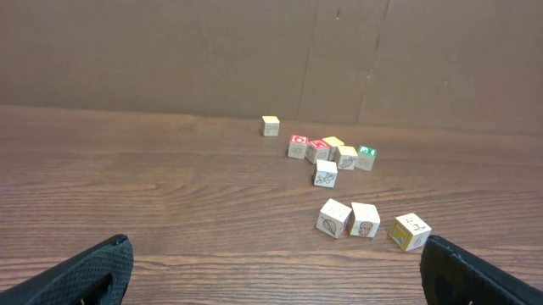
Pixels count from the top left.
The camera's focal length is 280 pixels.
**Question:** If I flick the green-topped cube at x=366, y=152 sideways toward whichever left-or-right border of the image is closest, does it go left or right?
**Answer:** right

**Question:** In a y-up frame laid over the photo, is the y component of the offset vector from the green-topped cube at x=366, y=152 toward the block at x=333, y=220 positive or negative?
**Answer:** negative

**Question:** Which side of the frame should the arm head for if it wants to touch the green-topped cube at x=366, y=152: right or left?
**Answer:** right

